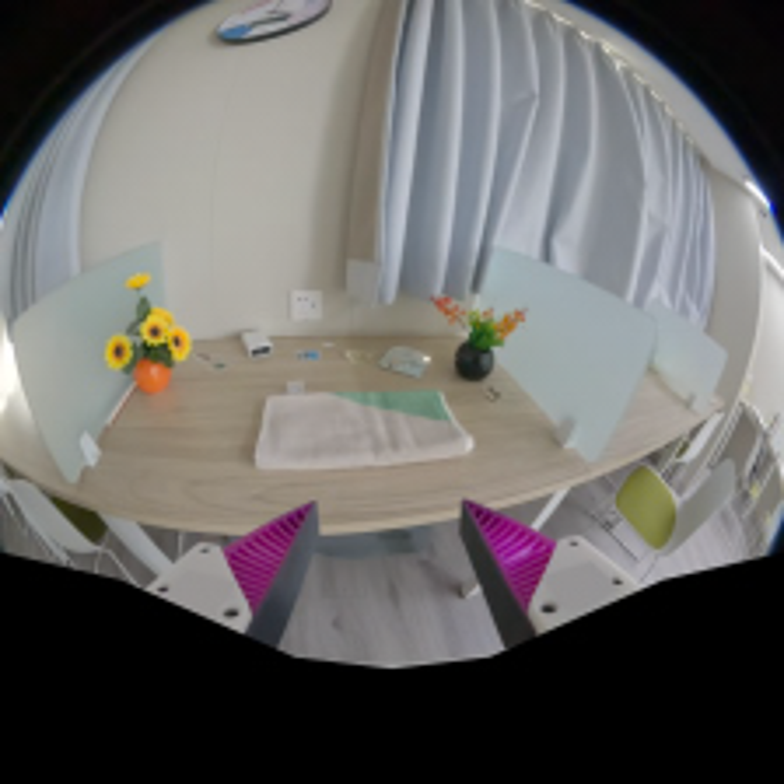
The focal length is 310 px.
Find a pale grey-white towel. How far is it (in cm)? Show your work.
Location: (362, 428)
Opposite edges: (260, 430), (463, 430)
Apparent size = 463 - 260 = 203 px
Actual size ~ 36.7 cm
Distance from the camera = focal length * actual size / apparent size = 310 * 36.7 / 203 = 56.0 cm
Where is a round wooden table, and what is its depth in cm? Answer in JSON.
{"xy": [211, 449], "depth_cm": 45.5}
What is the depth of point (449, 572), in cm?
110.6
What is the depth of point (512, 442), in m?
0.576
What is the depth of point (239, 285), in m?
0.736
